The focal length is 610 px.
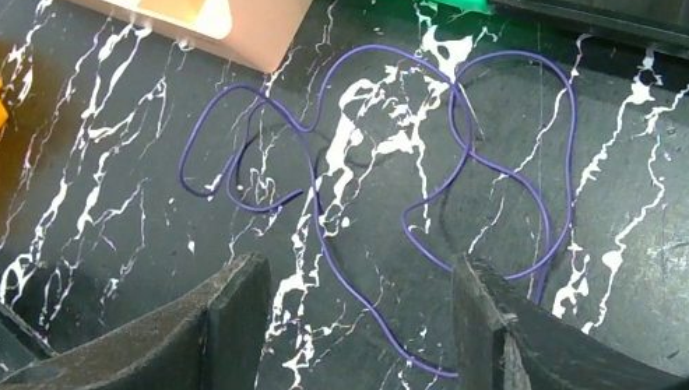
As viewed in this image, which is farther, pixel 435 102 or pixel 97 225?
pixel 97 225

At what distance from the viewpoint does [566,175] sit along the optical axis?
0.241 metres

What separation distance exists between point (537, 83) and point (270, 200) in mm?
147

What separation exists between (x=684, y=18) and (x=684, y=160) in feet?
0.176

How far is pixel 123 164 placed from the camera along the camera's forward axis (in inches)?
15.40

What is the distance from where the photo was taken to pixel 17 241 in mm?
426

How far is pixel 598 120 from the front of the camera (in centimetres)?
24.3

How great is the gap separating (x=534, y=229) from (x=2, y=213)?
37.7 cm

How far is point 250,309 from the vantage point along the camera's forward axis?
12.8cm

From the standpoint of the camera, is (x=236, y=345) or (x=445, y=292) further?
(x=445, y=292)

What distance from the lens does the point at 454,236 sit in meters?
0.262

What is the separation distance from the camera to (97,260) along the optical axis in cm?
37.9

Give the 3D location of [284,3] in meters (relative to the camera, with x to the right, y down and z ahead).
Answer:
(-0.032, -0.104, 0.331)

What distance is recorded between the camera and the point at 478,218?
259mm

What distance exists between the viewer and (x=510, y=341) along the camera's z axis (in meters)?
0.086

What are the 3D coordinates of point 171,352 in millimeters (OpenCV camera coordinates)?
(-24, 22, 86)

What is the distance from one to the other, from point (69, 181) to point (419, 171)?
25.5 centimetres

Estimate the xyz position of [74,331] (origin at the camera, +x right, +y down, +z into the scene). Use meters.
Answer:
(-0.160, 0.082, 0.372)

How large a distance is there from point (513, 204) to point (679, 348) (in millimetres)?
83

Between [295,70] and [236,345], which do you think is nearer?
[236,345]

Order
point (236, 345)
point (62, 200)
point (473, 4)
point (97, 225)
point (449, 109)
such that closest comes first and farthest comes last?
1. point (236, 345)
2. point (473, 4)
3. point (449, 109)
4. point (97, 225)
5. point (62, 200)

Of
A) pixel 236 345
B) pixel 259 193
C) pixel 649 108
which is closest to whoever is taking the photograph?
pixel 236 345

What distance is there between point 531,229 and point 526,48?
0.084 meters
